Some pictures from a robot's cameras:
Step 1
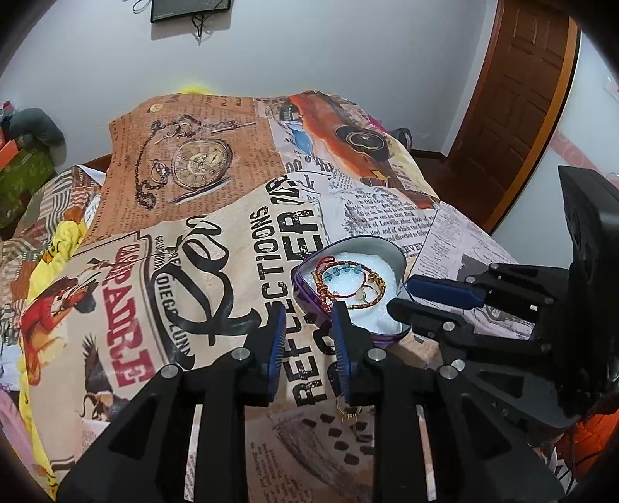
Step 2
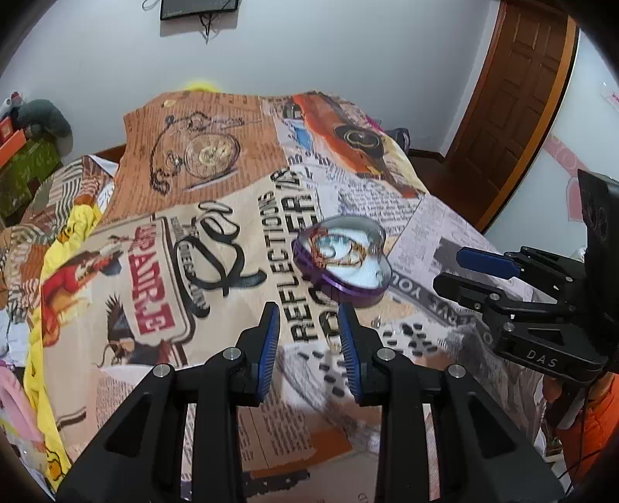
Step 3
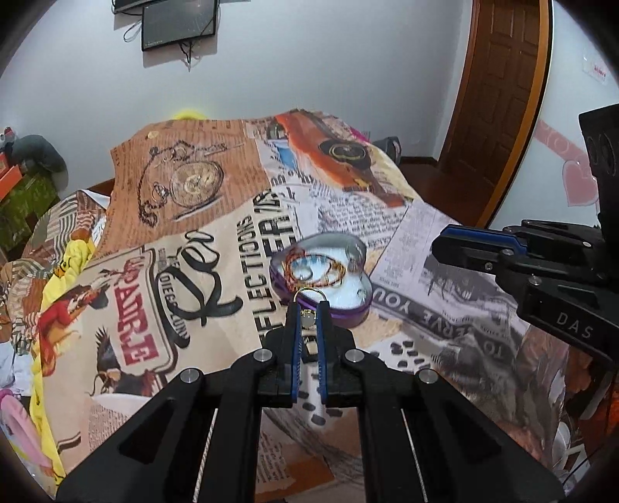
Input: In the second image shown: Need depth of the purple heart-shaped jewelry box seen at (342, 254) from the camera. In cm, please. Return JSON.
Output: {"answer_cm": 24.4}
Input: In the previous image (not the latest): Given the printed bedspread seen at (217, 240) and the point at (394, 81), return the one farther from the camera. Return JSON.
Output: {"answer": "point at (394, 81)"}
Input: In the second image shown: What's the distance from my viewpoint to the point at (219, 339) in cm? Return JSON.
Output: {"answer_cm": 19.0}
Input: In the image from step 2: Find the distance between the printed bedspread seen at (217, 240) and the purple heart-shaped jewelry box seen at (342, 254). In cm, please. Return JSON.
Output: {"answer_cm": 15.4}
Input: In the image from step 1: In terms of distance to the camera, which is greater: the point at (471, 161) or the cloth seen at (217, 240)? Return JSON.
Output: {"answer": "point at (471, 161)"}
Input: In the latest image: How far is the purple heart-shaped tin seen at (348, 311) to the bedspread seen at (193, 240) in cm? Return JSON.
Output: {"answer_cm": 23.1}
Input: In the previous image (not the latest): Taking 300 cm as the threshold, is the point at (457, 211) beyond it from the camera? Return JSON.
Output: {"answer": false}
